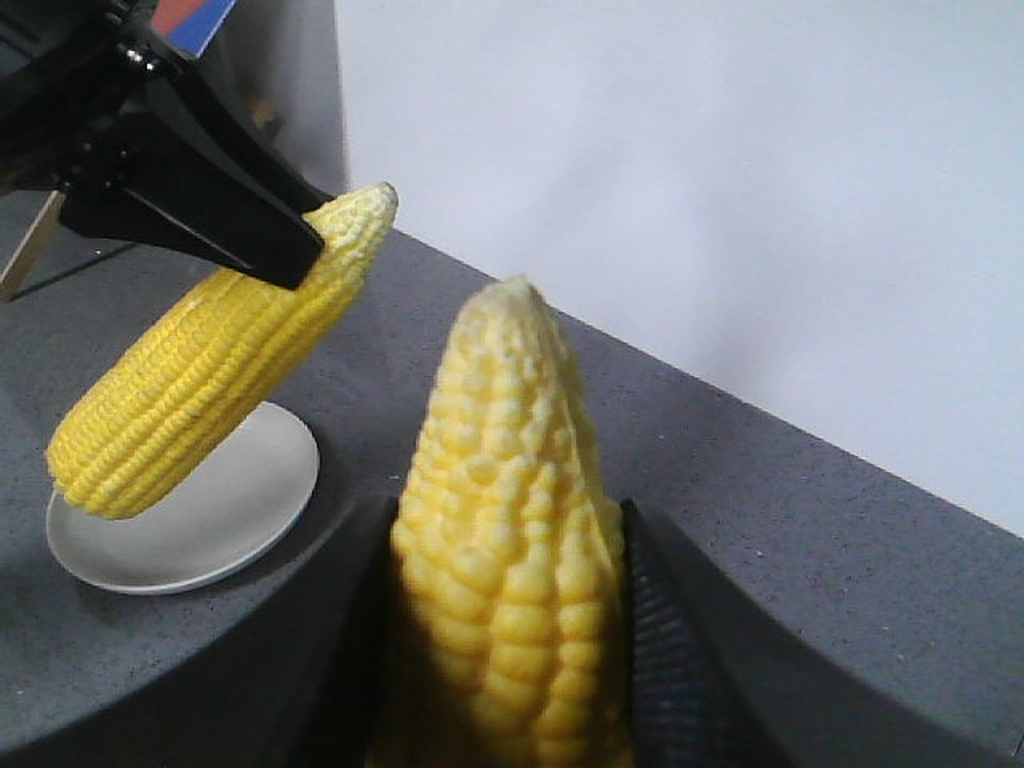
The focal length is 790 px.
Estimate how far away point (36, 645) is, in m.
0.561
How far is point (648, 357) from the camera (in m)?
0.794
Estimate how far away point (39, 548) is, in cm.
62.2
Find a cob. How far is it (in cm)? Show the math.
Location: (229, 343)
Edge pixels: (69, 501), (385, 184)
Apparent size = √((385 − 69)² + (501 − 184)²) = 448 px
True size ≈ 17.0 cm
Depth = focal length × true size / apparent size = 790 × 17.0 / 448 = 30.0 cm
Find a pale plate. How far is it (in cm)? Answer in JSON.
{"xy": [244, 496], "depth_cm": 64.4}
